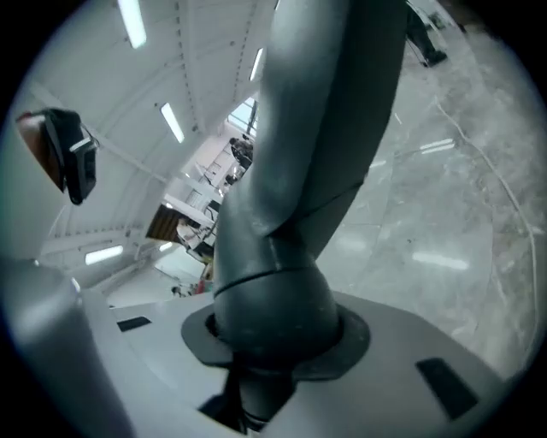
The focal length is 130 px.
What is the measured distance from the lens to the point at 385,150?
58.0cm

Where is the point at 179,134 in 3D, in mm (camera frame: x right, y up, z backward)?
(-2168, 1892, -2171)

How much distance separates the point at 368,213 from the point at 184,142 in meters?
4.392

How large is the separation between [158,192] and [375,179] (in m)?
4.501

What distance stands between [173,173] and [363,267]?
448.5 cm

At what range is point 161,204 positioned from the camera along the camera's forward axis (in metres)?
3.269

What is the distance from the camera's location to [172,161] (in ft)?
9.347

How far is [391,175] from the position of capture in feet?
1.610

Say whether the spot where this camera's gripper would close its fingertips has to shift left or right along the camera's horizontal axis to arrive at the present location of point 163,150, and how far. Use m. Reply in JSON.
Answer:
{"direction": "left", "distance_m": 2.743}

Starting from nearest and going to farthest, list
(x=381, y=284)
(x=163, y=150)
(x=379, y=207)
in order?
1. (x=381, y=284)
2. (x=379, y=207)
3. (x=163, y=150)

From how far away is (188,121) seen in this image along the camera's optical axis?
2.476 metres

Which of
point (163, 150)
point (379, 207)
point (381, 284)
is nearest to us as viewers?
point (381, 284)

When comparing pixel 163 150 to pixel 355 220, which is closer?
pixel 355 220

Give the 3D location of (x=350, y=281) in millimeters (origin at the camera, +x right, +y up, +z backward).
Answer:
(291, -246, -438)

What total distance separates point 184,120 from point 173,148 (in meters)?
0.783

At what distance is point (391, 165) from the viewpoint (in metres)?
0.511

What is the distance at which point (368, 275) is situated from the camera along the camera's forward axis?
1.283 ft

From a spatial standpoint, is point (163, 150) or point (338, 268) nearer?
point (338, 268)

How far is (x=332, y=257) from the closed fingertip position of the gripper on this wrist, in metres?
0.568

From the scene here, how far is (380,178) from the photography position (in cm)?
54.5

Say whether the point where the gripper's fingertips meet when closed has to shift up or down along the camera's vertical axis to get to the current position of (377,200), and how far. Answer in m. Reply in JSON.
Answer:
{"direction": "up", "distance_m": 0.141}

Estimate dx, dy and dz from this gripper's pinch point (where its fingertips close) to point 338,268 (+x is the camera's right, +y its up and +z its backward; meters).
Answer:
(0.281, -0.166, -0.420)

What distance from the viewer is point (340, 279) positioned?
484 millimetres

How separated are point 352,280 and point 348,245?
159mm

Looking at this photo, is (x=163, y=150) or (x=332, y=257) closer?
(x=332, y=257)

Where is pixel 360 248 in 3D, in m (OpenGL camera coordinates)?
(0.351, -0.123, -0.482)

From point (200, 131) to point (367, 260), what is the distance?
4729 mm
